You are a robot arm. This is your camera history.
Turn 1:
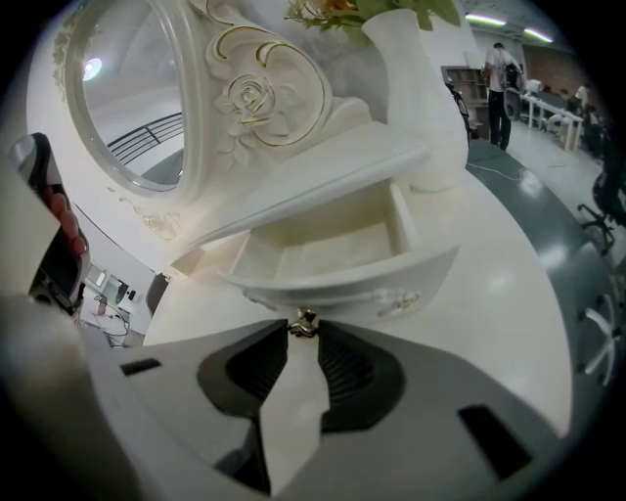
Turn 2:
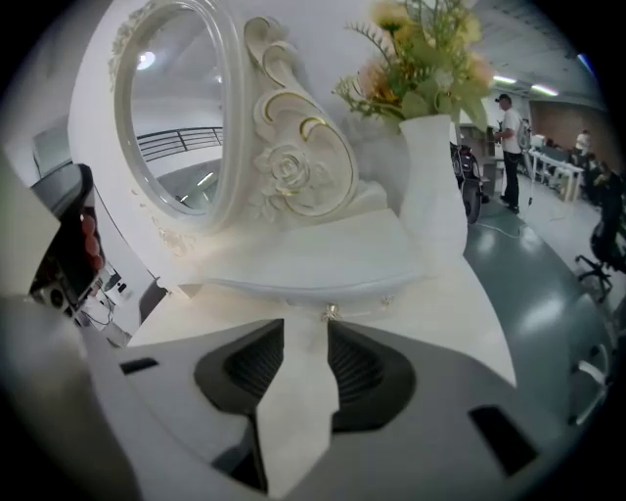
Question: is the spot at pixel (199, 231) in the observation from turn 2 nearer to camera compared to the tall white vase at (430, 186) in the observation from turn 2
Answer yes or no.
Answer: no

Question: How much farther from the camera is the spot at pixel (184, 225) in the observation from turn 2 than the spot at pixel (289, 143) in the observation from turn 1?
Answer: 6.0 inches

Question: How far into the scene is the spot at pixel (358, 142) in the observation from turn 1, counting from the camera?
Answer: around 4.7 inches

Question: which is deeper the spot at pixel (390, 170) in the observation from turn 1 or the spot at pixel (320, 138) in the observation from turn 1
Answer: the spot at pixel (320, 138) in the observation from turn 1

